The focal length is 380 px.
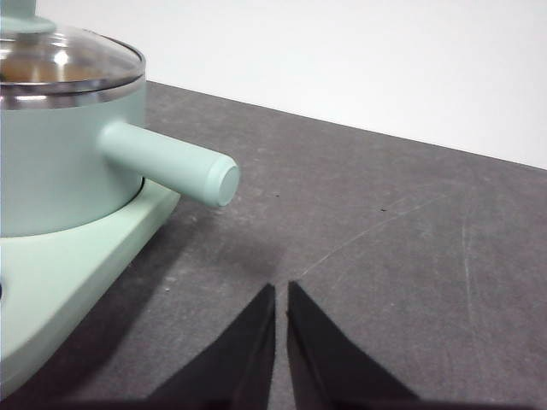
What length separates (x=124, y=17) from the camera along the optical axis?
695mm

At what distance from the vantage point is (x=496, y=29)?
60.7 centimetres

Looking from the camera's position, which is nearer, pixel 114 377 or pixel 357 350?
pixel 357 350

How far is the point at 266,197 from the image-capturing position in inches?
17.19

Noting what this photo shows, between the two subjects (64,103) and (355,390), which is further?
(64,103)

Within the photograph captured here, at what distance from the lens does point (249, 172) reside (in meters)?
0.48

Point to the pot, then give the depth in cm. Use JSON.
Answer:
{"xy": [60, 162], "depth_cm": 22.1}

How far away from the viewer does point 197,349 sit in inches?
9.95

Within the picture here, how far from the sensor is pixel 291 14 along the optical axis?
64.8 cm

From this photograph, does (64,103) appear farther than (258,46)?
No

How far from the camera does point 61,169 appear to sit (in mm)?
224

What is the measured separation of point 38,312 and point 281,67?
0.60m

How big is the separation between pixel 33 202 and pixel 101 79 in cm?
8.1

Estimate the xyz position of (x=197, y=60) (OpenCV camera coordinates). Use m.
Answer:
(-0.151, -0.264, 0.710)

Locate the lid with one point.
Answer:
[64,64]

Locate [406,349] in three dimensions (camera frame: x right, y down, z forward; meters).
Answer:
(0.092, 0.107, 0.284)

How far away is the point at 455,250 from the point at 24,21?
0.41 m

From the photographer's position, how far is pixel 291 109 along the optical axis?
2.379ft

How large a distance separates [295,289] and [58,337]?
6.10 inches
